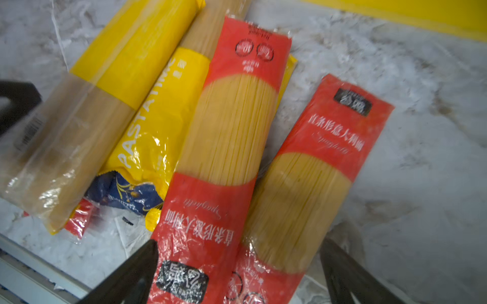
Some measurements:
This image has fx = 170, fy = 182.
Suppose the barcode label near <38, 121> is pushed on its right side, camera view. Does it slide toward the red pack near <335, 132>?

no

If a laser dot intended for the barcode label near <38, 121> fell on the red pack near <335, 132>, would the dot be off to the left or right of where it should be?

right

